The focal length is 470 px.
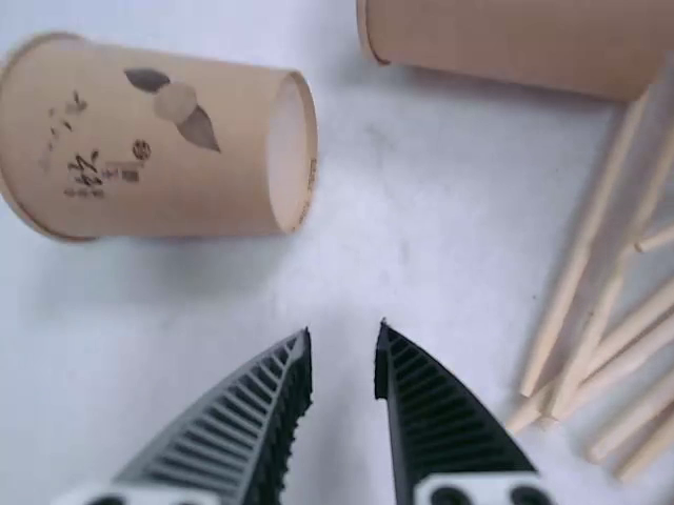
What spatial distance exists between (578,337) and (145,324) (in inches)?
6.09

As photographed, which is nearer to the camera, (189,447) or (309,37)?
(189,447)

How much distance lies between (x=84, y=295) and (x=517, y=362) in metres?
0.171

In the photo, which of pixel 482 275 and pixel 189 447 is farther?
pixel 482 275

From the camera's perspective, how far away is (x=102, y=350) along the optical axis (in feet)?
0.625

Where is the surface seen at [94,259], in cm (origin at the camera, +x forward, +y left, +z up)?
(20.2, 10.3, -0.2)

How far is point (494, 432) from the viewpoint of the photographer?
9.0 cm

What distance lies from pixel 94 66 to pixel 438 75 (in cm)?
11.7

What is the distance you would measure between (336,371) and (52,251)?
0.456 ft

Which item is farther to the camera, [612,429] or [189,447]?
[612,429]

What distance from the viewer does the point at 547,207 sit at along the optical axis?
155mm

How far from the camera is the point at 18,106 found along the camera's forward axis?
140mm

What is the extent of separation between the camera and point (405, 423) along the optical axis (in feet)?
0.313

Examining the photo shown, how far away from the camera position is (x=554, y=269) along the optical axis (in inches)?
5.89

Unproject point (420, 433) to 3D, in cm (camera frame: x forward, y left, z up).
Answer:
(9.2, -1.6, -3.5)

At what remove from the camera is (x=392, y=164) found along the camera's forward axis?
0.176 m

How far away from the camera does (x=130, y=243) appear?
200mm

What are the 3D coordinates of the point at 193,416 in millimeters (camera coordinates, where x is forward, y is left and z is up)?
(94, 29, -32)

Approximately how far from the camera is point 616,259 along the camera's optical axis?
0.478 feet

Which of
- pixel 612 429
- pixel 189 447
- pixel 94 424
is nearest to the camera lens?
pixel 189 447

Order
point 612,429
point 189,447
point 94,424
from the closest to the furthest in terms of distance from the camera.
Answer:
point 189,447, point 612,429, point 94,424

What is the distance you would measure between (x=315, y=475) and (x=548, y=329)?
0.281 ft
